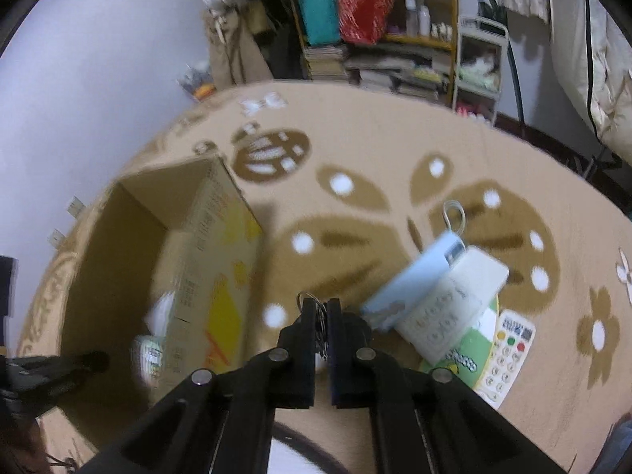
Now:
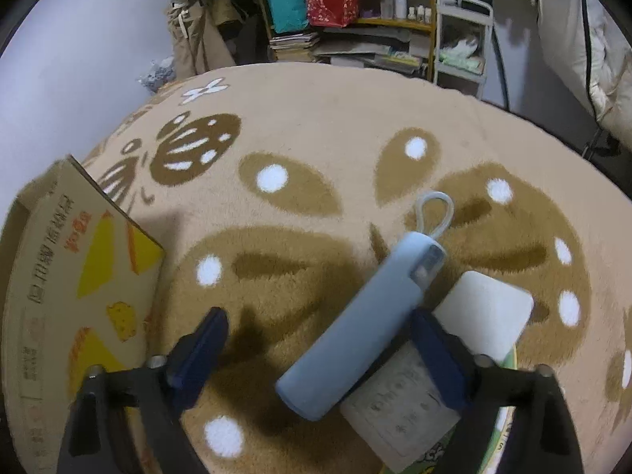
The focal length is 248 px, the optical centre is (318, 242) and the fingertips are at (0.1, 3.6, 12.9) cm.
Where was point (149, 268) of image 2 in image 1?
[254, 240]
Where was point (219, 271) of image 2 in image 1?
[310, 243]
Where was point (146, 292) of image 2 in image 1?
[251, 257]
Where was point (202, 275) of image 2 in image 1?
[298, 246]
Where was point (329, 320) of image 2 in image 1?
[388, 275]
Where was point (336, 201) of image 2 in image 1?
[385, 202]
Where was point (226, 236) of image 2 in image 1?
[313, 221]
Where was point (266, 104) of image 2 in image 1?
[325, 125]
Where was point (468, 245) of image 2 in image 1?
[468, 232]
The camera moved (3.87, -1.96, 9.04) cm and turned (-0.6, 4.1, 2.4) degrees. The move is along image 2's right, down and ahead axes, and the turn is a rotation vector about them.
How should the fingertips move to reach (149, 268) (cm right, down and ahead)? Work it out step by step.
Same point in image 1: (254, 240)
Lens distortion: too large to triangulate
Depth by eye ≈ 14.4 cm
Right of the camera ≈ -11.9 cm
Down from the camera ≈ 1.9 cm
Offset = (right, down, depth) - fingertips = (-11.9, 1.9, 14.4) - (0.1, 3.6, 12.9) = (-12.0, -1.7, 1.5) cm
Between the fingers? no
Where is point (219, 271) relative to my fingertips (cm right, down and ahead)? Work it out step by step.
Same point in image 1: (310, 243)
Lens distortion: too large to triangulate
Depth by eye ≈ 15.1 cm
Right of the camera ≈ -6.4 cm
Down from the camera ≈ 1.9 cm
Offset = (right, down, depth) - fingertips = (-6.4, 1.9, 15.1) - (0.1, 3.6, 12.9) = (-6.5, -1.7, 2.2) cm
Between the fingers? no
